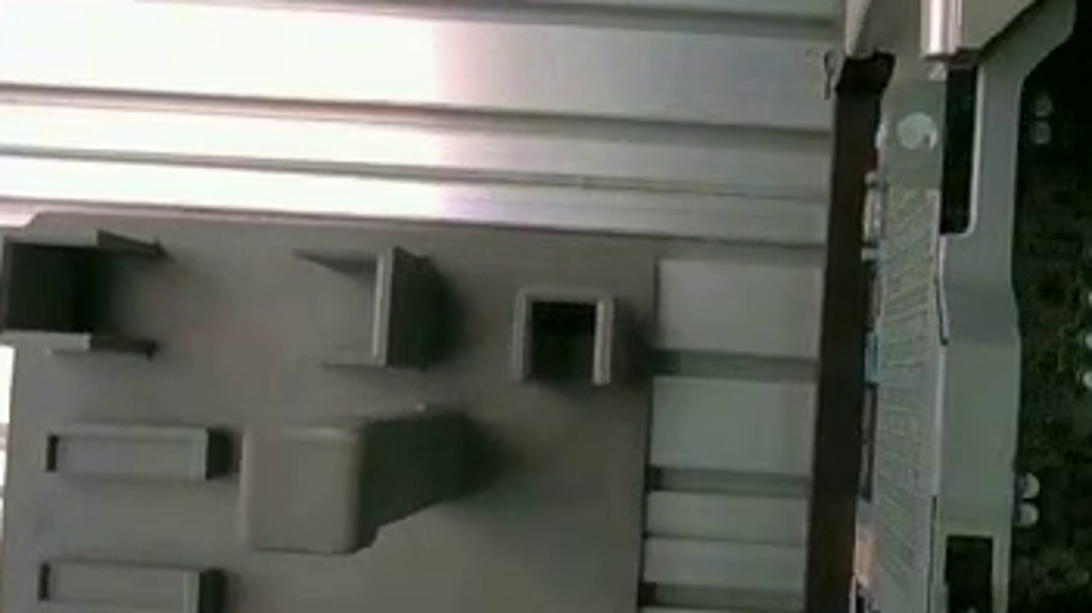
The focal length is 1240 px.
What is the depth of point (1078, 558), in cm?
40.2
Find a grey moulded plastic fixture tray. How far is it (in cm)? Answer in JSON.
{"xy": [328, 465], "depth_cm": 28.0}
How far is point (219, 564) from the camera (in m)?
0.42
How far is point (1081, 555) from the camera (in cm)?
40.2
